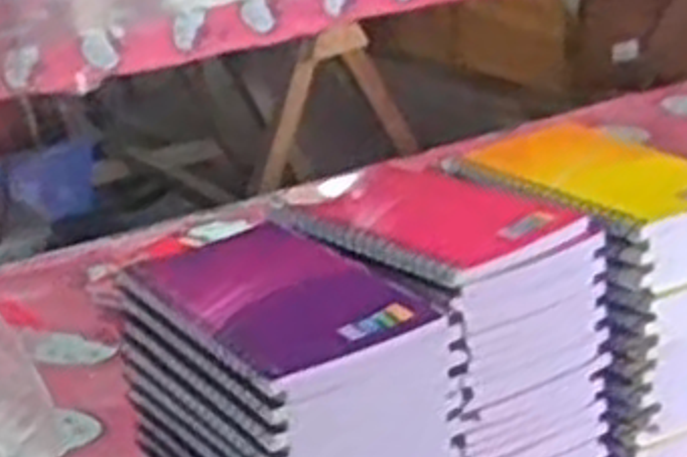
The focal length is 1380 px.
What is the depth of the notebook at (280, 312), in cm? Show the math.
Opposite edges: (119, 284), (444, 316)
Physical size ~ 13.5 cm
Apparent size = sqrt((444 - 119)**2 + (316 - 284)**2) = 327 px
Depth = focal length * physical size / apparent size = 1380 * 13.5 / 327 = 57.0 cm
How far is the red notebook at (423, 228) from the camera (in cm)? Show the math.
Opposite edges: (318, 193), (603, 277)
Physical size ~ 13.5 cm
Apparent size = sqrt((603 - 318)**2 + (277 - 193)**2) = 297 px
Depth = focal length * physical size / apparent size = 1380 * 13.5 / 297 = 62.7 cm
